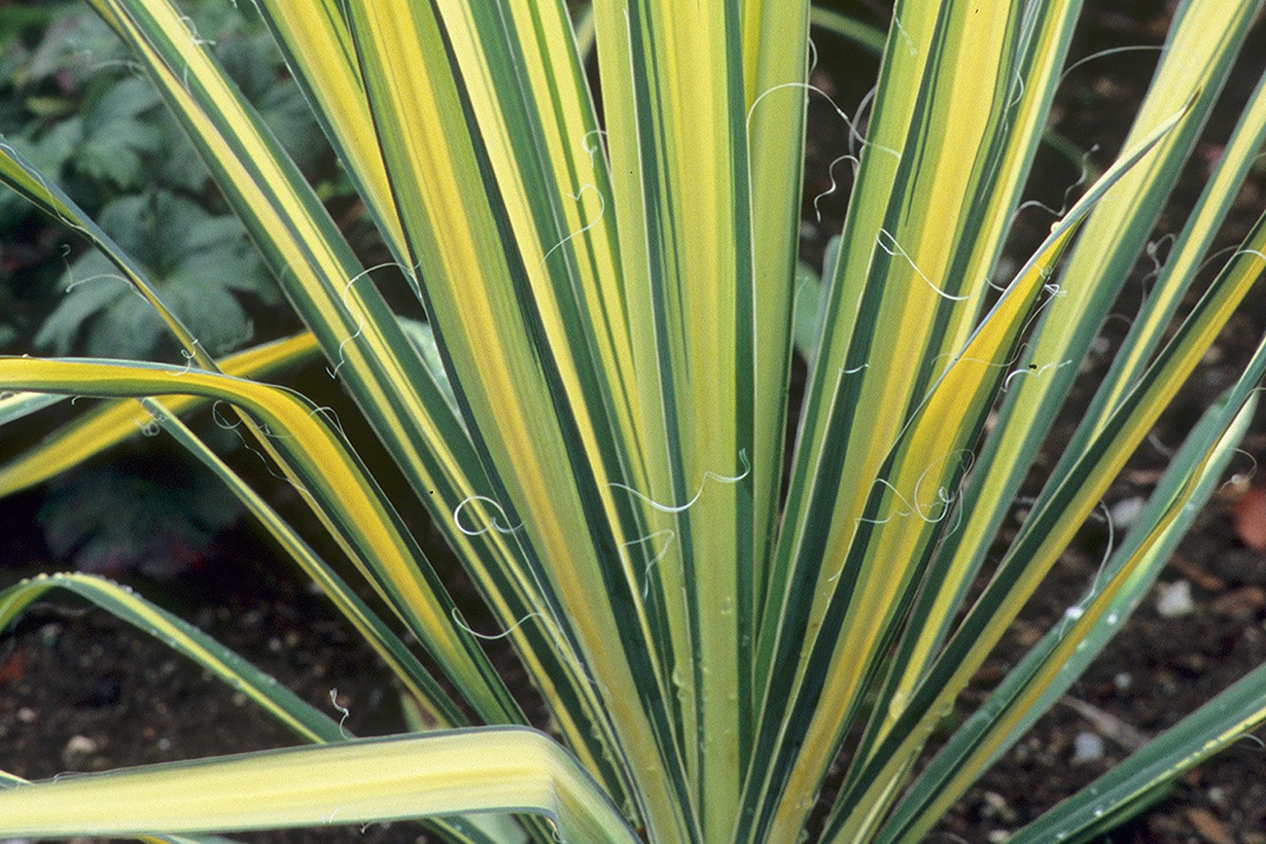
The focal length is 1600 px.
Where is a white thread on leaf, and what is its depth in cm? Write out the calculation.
Pixel: (696, 494)
Edges: (608, 486), (751, 471)
Span in the image = √((751 − 608)² + (486 − 471)²) = 144 px
True span ≈ 4.2 cm
Distance from the camera = focal length × true span ÷ span in the image = 1600 × 4.2 ÷ 144 = 46.7 cm
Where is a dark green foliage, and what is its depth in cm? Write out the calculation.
Pixel: (172, 268)
Edges: (36, 336), (254, 251)
Span in the image = √((254 − 36)² + (336 − 251)²) = 234 px
True span ≈ 10.7 cm
Distance from the camera = focal length × true span ÷ span in the image = 1600 × 10.7 ÷ 234 = 73.2 cm
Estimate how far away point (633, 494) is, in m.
0.488
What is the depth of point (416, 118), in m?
0.435
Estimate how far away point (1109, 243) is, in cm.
51.8
